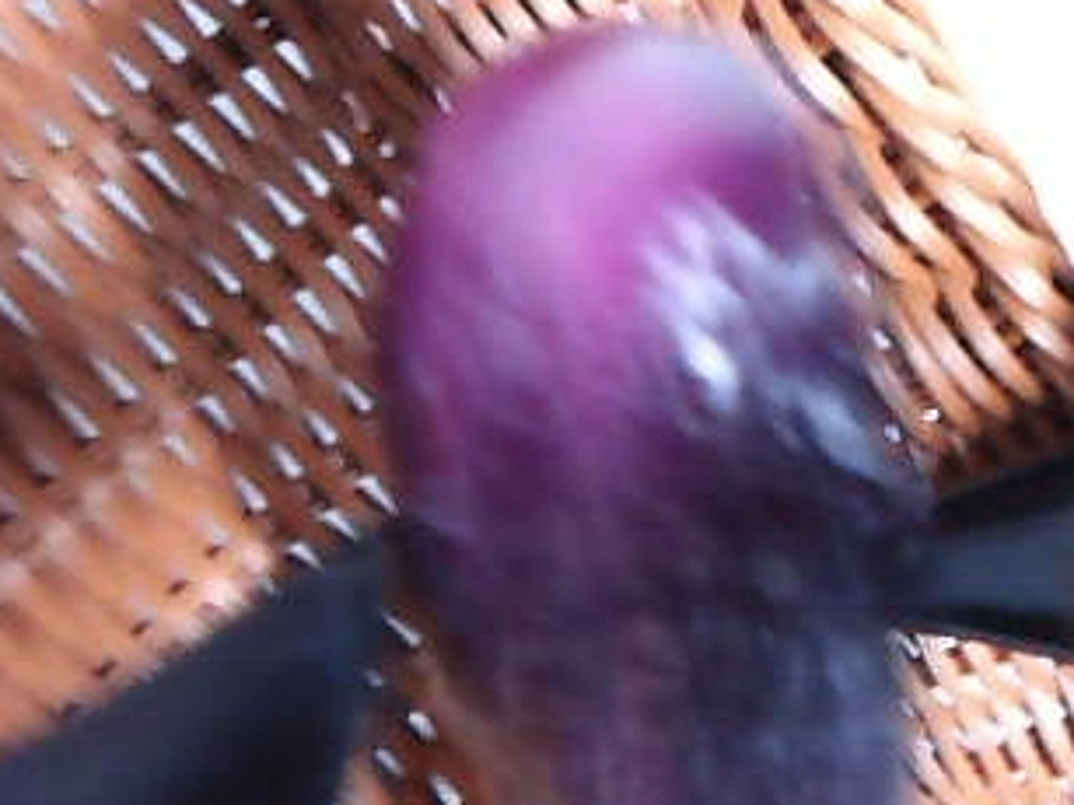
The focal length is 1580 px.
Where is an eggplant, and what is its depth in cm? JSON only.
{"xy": [652, 701], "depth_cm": 12.5}
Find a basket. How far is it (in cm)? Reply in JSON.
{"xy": [57, 246], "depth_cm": 21.7}
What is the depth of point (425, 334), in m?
0.126
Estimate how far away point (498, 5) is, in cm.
22.3
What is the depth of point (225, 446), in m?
0.224
